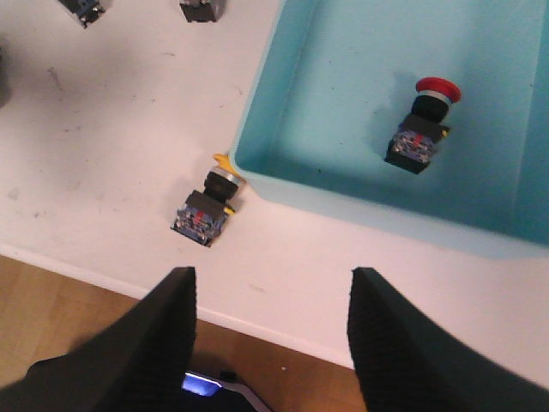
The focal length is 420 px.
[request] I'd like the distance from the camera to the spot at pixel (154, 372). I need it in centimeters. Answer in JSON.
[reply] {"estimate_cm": 8.0}
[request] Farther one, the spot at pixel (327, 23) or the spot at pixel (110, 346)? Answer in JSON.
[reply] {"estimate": "spot at pixel (327, 23)"}
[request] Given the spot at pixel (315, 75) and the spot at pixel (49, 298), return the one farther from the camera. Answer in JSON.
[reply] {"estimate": "spot at pixel (49, 298)"}
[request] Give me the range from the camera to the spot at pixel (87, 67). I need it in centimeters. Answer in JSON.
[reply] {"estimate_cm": 42.7}
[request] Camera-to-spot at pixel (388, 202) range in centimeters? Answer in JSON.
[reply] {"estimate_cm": 38.2}
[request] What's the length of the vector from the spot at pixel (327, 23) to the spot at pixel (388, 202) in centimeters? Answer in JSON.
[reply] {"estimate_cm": 19.1}
